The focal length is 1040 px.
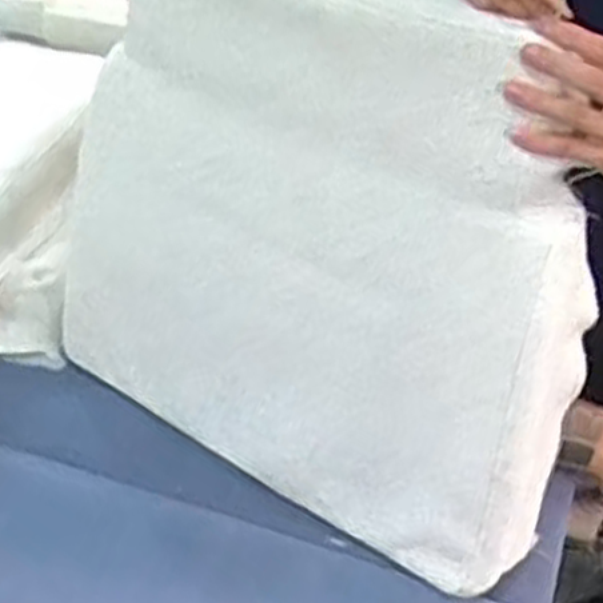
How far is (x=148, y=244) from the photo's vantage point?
972 mm

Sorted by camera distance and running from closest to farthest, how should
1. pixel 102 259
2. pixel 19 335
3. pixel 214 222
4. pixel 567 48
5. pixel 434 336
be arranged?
pixel 567 48 → pixel 434 336 → pixel 214 222 → pixel 102 259 → pixel 19 335

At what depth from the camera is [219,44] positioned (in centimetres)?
85.7

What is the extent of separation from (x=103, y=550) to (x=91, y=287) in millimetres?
257

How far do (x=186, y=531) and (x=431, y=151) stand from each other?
0.452m

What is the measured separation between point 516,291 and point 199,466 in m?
0.422

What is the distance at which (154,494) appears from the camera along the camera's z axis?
1.040 m

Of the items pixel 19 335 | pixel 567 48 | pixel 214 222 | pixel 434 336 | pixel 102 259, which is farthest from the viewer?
pixel 19 335

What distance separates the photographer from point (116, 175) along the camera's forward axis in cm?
97.6

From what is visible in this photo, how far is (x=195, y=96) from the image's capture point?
89.1 centimetres

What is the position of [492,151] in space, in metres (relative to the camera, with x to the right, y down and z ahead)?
(0.141, -0.110, 0.752)

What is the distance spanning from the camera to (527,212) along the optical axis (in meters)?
0.761

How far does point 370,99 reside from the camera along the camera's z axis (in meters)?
0.786

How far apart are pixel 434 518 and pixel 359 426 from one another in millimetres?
102

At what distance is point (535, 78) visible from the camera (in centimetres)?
72.5

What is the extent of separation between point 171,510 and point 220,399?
121mm

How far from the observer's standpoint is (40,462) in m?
1.069

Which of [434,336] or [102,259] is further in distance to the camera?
[102,259]

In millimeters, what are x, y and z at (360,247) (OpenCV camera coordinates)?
(47, -43, 819)

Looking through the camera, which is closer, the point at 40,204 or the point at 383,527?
the point at 383,527

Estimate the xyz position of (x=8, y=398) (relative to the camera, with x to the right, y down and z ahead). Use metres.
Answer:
(-0.312, 0.102, 1.130)

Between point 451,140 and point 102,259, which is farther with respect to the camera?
point 102,259

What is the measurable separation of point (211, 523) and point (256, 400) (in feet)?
0.437
